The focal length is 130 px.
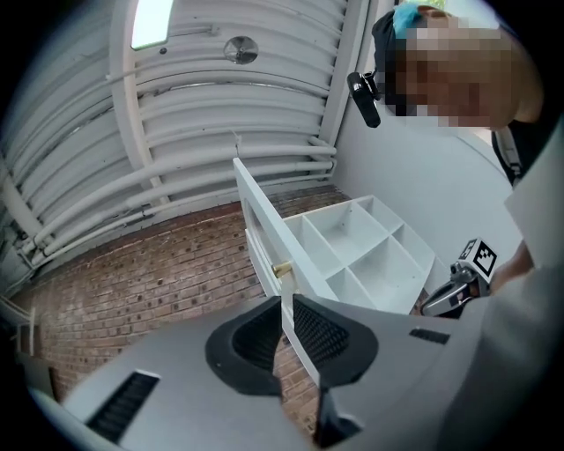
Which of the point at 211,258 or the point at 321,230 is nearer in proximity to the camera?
the point at 211,258

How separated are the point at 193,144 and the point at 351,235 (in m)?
1.47

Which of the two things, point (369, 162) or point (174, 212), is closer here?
point (174, 212)

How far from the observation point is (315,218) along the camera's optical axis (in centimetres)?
73.0

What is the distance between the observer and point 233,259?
2.511 feet

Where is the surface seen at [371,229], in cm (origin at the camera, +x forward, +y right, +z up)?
(71.8, 53.5, -2.0)

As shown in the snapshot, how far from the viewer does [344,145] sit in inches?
51.32

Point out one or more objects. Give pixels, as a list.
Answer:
- small brass knob (282, 269)

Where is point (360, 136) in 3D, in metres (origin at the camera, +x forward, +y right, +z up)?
(1.090, 0.793, 0.912)

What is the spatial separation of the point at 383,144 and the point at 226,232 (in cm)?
153.3

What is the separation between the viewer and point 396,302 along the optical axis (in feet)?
1.84

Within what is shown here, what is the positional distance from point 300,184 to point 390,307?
1389 mm

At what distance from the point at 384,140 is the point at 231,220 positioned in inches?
59.09

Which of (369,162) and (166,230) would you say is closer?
(166,230)

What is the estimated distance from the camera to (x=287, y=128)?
1.20 m

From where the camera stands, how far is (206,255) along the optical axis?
756 millimetres

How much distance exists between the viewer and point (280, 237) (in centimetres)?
15.1

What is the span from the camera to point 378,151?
0.99m
